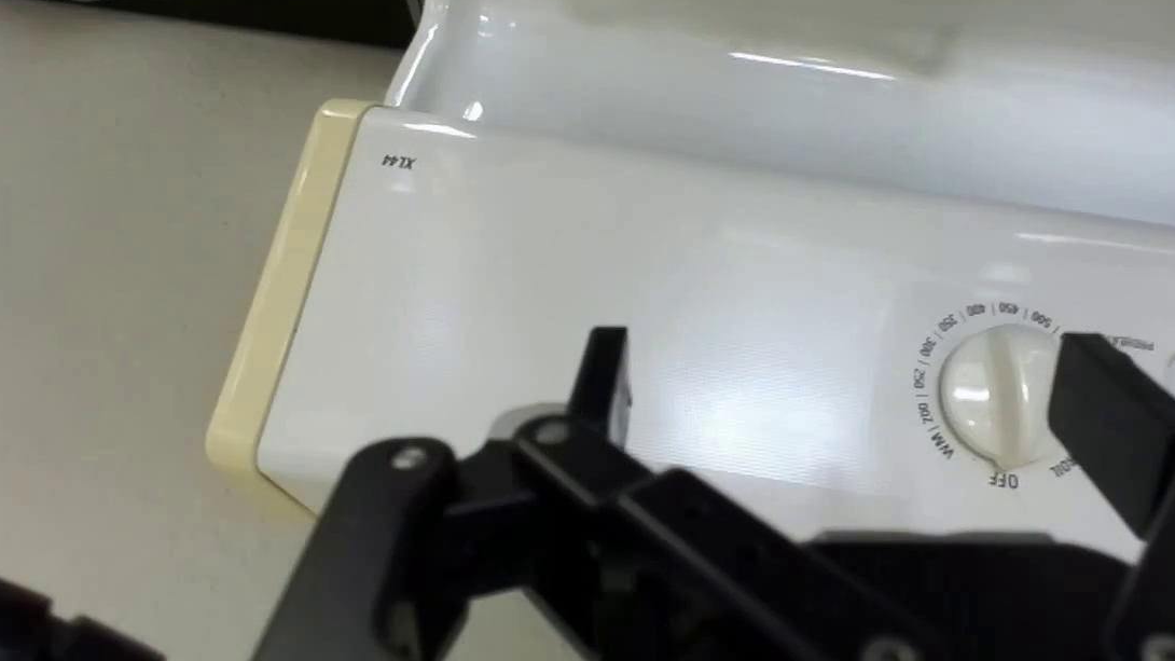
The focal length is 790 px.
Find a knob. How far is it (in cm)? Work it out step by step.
Pixel: (998, 391)
Edges: (987, 460), (1002, 326)
Size in pixels = √((1002 − 987)² + (460 − 326)²) = 135 px
Physical size ≈ 5.0 cm
Depth = focal length × physical size ÷ size in pixels = 790 × 5.0 ÷ 135 = 29.3 cm
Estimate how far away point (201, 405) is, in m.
0.534
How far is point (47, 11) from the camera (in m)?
0.698
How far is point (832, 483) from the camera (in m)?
0.293
